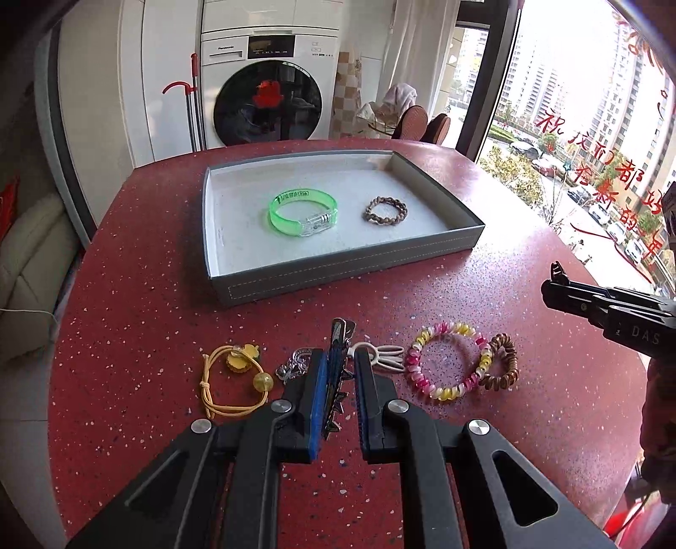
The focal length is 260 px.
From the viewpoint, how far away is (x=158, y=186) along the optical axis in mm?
318

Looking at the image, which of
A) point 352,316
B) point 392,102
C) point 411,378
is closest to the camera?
point 411,378

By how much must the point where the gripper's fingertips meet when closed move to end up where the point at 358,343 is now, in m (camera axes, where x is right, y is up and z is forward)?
(0.013, -0.004, 0.053)

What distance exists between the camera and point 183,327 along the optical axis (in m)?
0.179

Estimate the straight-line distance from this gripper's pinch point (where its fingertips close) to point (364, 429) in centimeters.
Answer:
5.9

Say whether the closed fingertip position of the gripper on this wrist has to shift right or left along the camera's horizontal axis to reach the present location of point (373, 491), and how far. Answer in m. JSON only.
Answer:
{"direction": "right", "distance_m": 0.020}

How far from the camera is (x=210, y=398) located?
14.2cm

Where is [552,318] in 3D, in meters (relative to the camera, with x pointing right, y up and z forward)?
(0.251, -0.035, 0.232)

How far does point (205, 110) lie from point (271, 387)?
1.174 m

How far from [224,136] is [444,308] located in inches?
46.15

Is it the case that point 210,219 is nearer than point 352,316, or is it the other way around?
point 352,316

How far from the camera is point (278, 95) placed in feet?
2.863

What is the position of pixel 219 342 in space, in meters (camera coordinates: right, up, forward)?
(-0.091, -0.040, 0.177)

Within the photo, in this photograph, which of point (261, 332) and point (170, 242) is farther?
point (170, 242)

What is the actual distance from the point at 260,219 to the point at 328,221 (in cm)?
7.5

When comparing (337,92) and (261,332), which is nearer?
(261,332)

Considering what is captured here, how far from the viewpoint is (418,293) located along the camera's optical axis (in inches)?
9.09

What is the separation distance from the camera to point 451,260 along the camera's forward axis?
26.8 centimetres

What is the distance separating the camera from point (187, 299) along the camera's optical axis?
19.6cm

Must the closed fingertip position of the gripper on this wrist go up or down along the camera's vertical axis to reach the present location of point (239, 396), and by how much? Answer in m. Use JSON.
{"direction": "down", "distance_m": 0.037}

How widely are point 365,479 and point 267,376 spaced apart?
0.299 ft

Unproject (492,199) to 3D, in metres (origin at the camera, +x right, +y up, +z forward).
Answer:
(0.281, 0.166, 0.403)

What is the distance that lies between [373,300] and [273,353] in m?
0.094

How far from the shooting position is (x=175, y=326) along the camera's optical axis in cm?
17.9

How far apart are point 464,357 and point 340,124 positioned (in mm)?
1331

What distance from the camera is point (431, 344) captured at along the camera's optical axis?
0.647ft

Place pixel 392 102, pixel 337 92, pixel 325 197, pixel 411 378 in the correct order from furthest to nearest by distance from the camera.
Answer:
pixel 337 92 > pixel 392 102 > pixel 325 197 > pixel 411 378
